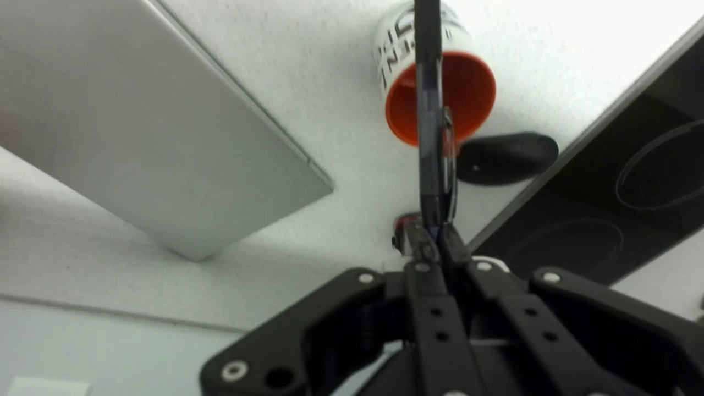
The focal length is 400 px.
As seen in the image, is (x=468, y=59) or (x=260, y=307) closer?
(x=468, y=59)

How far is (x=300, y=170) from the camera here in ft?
1.449

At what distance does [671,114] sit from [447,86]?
0.269 metres

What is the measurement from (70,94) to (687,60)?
569 mm

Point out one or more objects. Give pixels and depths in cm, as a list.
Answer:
- pen [428, 121]: 15.0 cm

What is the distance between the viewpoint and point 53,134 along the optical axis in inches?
15.26

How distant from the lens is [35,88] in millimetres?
353

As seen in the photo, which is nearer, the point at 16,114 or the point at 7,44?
the point at 7,44

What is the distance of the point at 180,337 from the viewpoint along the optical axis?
1.574 feet

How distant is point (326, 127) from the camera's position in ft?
1.379

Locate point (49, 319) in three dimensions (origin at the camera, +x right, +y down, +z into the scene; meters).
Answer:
(-0.327, 0.129, 0.433)

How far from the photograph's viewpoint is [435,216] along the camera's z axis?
15.8 centimetres

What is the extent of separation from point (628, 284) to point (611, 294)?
70.7cm

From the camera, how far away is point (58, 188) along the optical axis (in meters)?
0.451

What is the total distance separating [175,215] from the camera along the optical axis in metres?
0.477

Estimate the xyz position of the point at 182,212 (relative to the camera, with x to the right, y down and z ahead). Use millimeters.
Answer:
(-202, 15, 475)

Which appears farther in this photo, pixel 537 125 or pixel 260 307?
pixel 260 307

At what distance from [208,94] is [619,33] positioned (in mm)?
379
